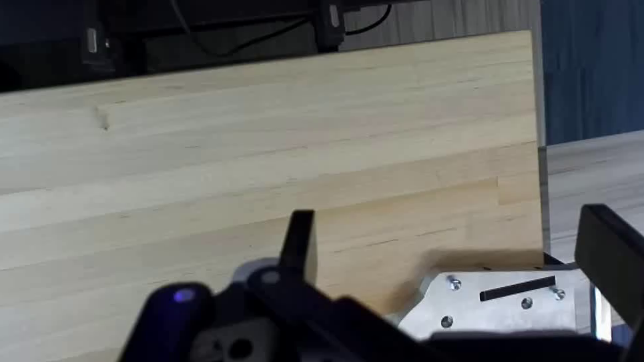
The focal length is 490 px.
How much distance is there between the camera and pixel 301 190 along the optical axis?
500 mm

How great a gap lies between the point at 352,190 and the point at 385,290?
4.77 inches

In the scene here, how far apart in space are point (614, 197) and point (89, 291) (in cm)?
145.2

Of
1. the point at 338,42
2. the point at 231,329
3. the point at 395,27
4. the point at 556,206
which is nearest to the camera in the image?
the point at 231,329

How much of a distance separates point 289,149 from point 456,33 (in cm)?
92.5

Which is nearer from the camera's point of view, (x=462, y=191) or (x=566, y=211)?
(x=462, y=191)

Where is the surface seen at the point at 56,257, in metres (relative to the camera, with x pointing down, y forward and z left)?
(0.071, 0.475, 0.246)

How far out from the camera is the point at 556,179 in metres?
1.380

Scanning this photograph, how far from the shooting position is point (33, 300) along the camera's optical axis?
0.480m

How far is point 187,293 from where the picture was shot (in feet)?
0.362

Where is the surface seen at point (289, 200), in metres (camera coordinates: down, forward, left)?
(0.020, 0.500, 0.033)

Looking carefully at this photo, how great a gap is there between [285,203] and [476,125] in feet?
0.718

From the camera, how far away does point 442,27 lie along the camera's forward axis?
1.247 metres

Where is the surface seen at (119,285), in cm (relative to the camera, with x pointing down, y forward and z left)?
(10.1, 49.0, 19.5)

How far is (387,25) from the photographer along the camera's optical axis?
1.230m

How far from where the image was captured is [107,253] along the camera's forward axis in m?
0.482

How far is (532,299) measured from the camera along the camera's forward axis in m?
0.563

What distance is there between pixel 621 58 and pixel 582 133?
23.6 centimetres

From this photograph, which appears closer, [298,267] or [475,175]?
[298,267]

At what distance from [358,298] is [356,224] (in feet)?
0.277

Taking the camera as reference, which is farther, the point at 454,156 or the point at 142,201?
the point at 454,156

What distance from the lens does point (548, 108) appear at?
1.331m

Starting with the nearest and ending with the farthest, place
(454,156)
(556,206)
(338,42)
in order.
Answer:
(338,42)
(454,156)
(556,206)
